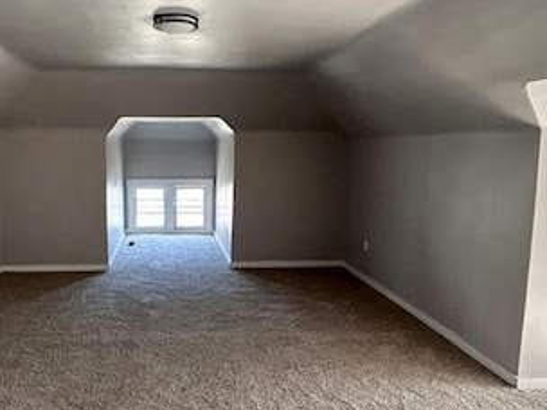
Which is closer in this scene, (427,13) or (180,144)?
(427,13)

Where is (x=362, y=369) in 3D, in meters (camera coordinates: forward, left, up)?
(3.52, -0.53, -1.04)

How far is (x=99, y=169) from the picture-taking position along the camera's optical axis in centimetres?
566

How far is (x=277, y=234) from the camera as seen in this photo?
20.3 ft

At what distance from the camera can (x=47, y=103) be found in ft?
16.3

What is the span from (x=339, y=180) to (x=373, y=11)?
3540 millimetres

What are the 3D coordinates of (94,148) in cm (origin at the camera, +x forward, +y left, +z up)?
(560, 193, 60)

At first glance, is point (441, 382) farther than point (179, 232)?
No

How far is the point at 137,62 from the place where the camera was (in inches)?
164

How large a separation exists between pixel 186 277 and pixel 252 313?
128cm

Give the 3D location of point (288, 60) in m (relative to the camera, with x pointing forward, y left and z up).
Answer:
(4.21, -0.09, 1.10)

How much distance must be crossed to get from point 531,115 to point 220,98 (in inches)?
114

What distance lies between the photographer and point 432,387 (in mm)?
3313

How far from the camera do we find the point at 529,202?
330 cm

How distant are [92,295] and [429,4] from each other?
3.66 meters

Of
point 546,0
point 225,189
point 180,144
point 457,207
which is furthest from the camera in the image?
point 180,144

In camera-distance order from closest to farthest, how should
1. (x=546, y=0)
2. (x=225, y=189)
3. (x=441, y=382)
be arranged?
(x=546, y=0)
(x=441, y=382)
(x=225, y=189)

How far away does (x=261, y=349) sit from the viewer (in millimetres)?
3764

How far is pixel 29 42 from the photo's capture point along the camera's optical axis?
3335 mm

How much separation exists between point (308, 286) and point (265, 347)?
5.47ft

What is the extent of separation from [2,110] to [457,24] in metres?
4.07

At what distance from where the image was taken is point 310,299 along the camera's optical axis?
499 centimetres
